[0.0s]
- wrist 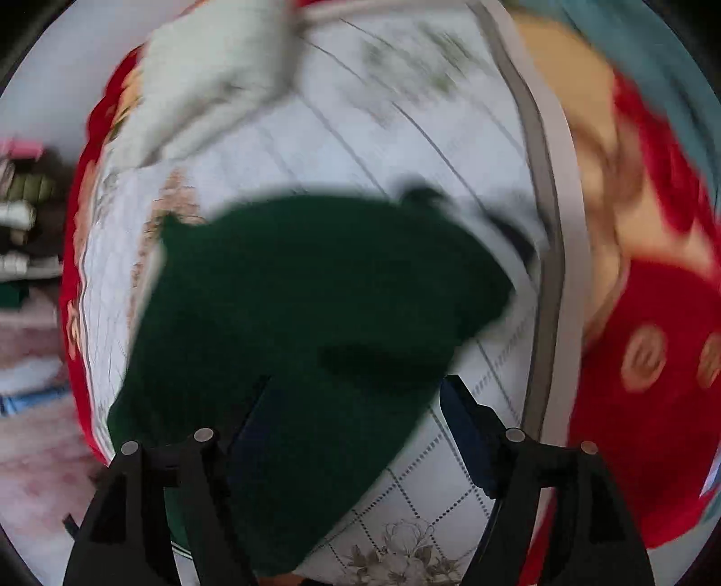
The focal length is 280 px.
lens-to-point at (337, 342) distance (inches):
8
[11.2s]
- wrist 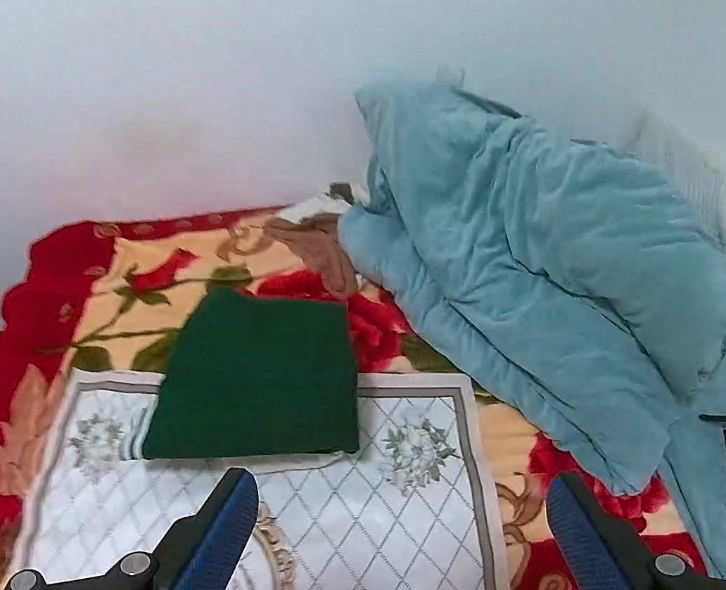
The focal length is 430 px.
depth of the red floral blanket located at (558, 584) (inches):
24
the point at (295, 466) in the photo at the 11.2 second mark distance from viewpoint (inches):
31
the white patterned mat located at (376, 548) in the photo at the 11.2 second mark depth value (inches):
26
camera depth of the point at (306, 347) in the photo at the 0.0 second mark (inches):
8
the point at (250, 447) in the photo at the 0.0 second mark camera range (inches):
3
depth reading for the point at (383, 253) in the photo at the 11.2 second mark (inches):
44
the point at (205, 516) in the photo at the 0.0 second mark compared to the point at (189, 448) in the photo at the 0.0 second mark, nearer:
point at (205, 516) in the photo at the 0.0 second mark
